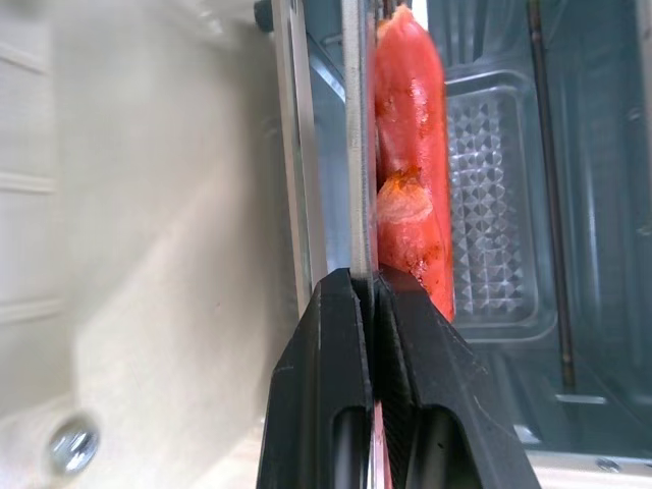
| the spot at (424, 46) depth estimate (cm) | 10.5 |
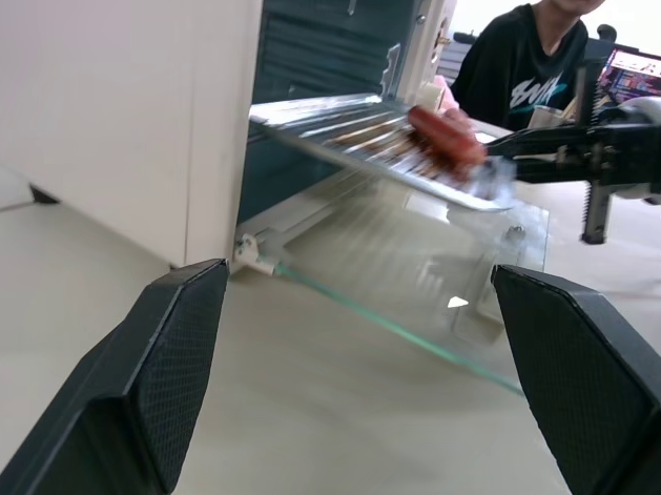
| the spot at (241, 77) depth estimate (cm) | 16.6 |
